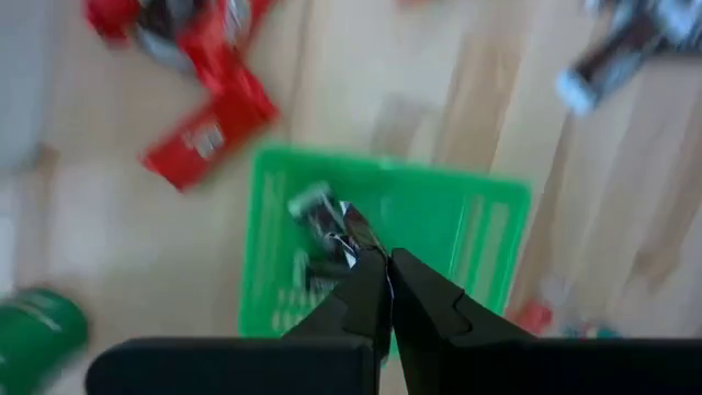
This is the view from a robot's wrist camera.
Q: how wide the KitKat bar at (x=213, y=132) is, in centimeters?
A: 3.0
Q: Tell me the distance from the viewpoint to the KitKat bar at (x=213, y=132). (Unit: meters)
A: 0.216
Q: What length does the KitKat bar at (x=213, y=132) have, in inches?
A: 3.2
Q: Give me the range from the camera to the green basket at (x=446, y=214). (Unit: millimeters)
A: 252
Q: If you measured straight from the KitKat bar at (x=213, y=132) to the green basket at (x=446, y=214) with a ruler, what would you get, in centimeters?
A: 16.4
